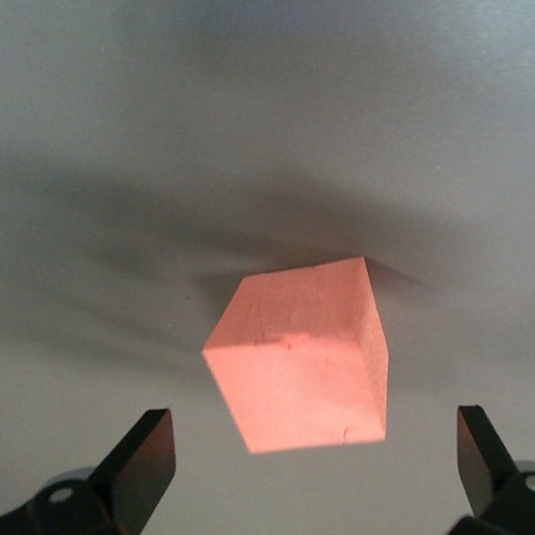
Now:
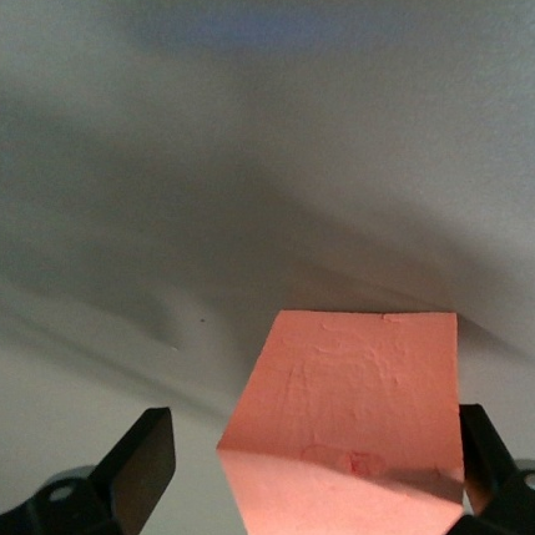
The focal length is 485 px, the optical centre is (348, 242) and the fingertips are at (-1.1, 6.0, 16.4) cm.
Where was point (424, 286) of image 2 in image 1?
[339, 241]
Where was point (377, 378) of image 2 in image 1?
[306, 299]
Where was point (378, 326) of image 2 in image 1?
[310, 272]
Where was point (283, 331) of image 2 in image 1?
[246, 286]
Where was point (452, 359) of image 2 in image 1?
[356, 281]
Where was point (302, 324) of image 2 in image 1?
[259, 281]
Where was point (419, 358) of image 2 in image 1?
[335, 284]
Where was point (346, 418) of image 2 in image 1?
[285, 321]
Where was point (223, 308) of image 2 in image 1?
[202, 284]
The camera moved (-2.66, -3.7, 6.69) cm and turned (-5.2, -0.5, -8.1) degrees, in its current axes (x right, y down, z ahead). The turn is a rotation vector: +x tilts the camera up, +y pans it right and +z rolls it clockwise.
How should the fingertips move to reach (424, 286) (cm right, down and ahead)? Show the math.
Match in image 1: (339, 241)
Lens distortion: small
Corrected for the turn = (339, 241) rotated by (5.2, 0.5, 8.1) degrees = (347, 196)
Disparity in y = 196 - 286 = -90 px
Pixels from centre = 196 - 242 = -46 px
Depth = (focal length * move down - pixels from centre * move ahead) / disparity = (485 * (-3.7) - (-46) * 6.69) / (-90) = (-1794.5 - (-307.74)) / (-90) = -1486.76 / (-90) = 16.5 cm
Right of the camera = (x - centre x) * depth / focal length = (424 - 348) * 16.5 / 485 = 2.6 cm
Down from the camera = (y - centre y) * depth / focal length = (286 - 242) * 16.5 / 485 = 1.5 cm
From the fingertips = (right, down, depth) - fingertips = (2.6, 1.5, 16.5) - (-1.1, 6.0, 16.4) = (3.7, -4.5, 0.1) cm
Would closing now pinch that exact spot? no
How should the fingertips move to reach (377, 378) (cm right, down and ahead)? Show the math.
Match in image 1: (306, 299)
Lens distortion: small
Corrected for the turn = (306, 299) rotated by (5.2, 0.5, 8.1) degrees = (306, 249)
Disparity in y = 249 - 378 = -129 px
Pixels from centre = 249 - 242 = 7 px
Depth = (focal length * move down - pixels from centre * move ahead) / disparity = (485 * (-3.7) - 7 * 6.69) / (-129) = (-1794.5 - 46.83) / (-129) = -1841.33 / (-129) = 14.3 cm
Right of the camera = (x - centre x) * depth / focal length = (377 - 348) * 14.3 / 485 = 0.9 cm
Down from the camera = (y - centre y) * depth / focal length = (378 - 242) * 14.3 / 485 = 4.0 cm
From the fingertips = (right, down, depth) - fingertips = (0.9, 4.0, 14.3) - (-1.1, 6.0, 16.4) = (2.0, -2.0, -2.1) cm
Would closing now pinch that exact spot? no
